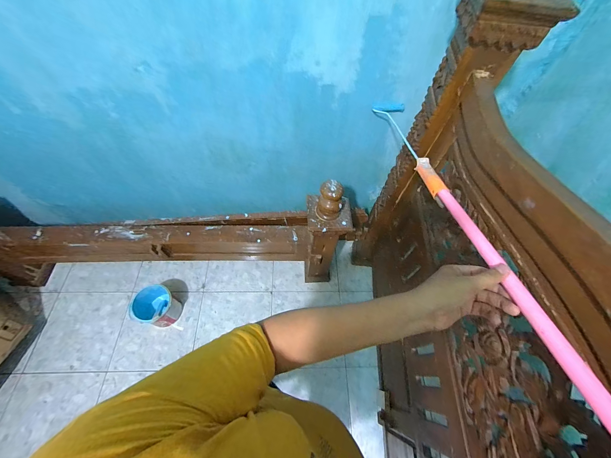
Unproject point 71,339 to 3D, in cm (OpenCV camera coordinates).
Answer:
(-119.2, 56.6, 130.8)

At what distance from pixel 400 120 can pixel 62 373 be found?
1.931 meters

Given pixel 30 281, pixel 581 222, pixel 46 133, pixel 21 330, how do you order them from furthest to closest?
pixel 30 281 → pixel 21 330 → pixel 46 133 → pixel 581 222

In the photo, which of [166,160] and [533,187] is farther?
[166,160]

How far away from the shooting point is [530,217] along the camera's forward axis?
1.366 feet

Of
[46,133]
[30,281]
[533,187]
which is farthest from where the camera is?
[30,281]

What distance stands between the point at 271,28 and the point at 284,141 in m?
0.414

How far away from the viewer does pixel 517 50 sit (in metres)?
0.546

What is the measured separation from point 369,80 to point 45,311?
189.4 cm

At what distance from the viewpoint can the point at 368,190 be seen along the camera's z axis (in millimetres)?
1298

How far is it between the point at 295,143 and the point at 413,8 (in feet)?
1.867

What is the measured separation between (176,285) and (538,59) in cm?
187.1

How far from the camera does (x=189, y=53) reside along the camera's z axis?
0.745 metres

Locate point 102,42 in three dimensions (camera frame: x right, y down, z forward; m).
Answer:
(-0.595, -0.549, 0.753)

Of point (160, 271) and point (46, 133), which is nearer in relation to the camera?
point (46, 133)

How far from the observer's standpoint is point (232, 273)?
1.530 metres

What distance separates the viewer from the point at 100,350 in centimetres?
133.2

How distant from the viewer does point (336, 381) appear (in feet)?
4.142

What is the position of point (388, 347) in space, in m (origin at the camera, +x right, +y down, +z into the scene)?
(0.327, 0.467, 1.015)

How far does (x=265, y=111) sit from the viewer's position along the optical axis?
3.091 ft

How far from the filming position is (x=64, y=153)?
1131 mm

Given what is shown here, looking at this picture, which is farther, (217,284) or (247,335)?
(217,284)

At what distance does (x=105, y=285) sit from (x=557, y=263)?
184.4 centimetres
